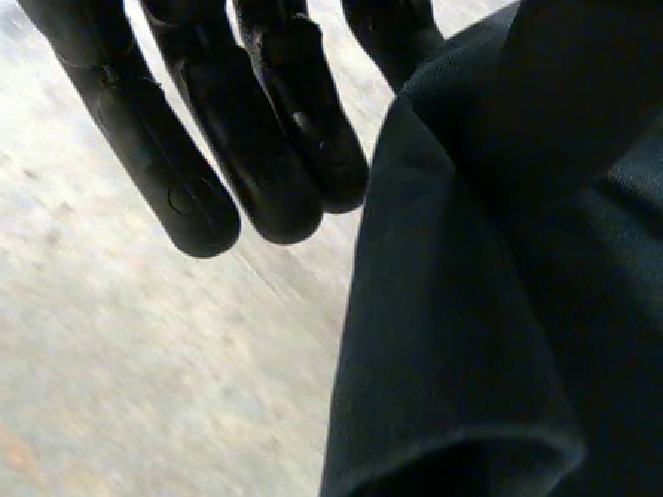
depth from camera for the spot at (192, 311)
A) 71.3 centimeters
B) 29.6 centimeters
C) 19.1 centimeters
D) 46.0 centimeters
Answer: A)
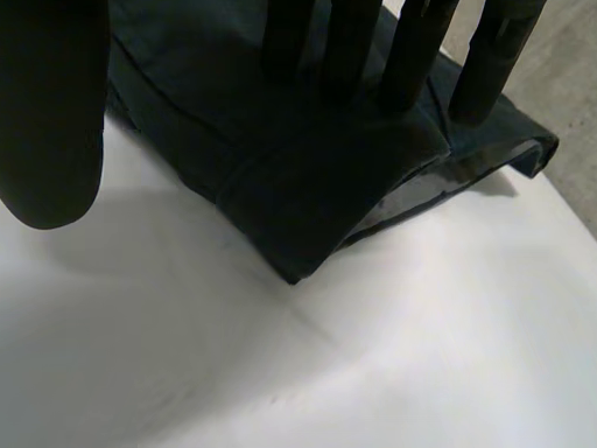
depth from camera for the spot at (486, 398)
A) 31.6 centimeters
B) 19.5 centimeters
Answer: B)
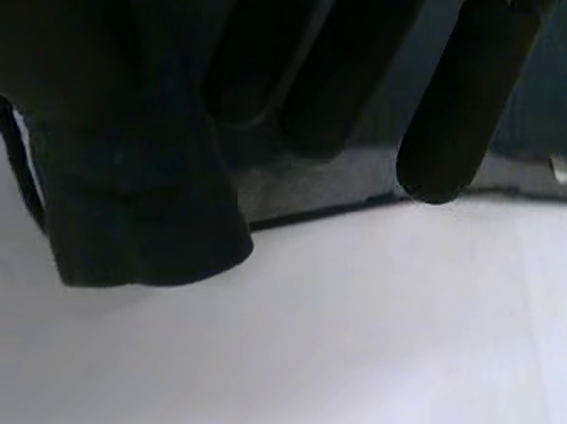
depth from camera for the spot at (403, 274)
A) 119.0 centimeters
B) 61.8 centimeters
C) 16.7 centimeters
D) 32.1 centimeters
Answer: D)
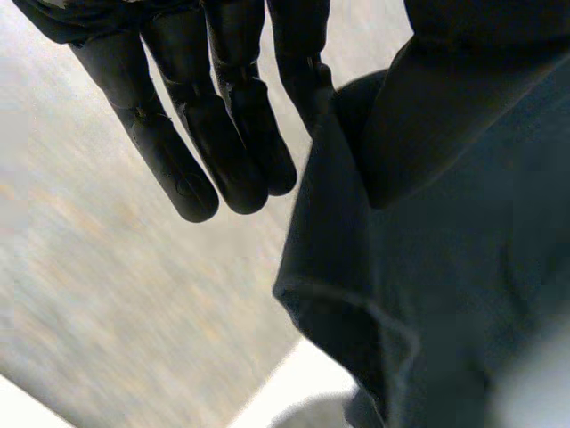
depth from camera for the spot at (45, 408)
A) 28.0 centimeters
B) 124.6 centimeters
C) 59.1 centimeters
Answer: C)
